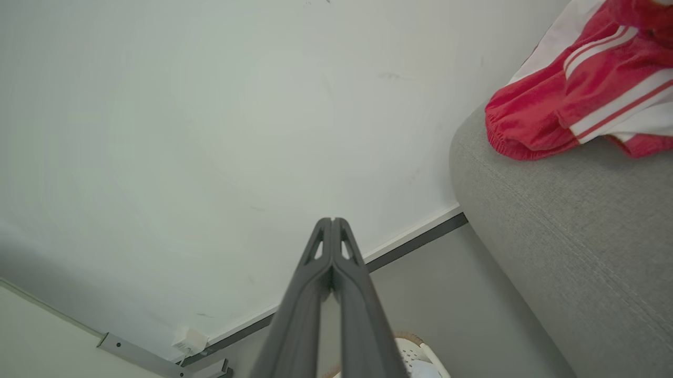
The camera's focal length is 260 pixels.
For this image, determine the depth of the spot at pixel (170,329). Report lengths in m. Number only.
0.928
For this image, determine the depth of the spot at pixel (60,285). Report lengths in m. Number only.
0.801
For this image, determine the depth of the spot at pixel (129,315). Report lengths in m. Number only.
0.884
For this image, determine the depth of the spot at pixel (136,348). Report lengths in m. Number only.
0.752
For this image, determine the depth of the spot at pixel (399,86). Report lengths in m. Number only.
0.495
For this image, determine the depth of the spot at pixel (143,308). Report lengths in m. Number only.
0.863
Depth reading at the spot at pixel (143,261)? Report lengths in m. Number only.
0.741
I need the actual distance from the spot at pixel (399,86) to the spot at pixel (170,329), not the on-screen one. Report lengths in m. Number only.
1.088
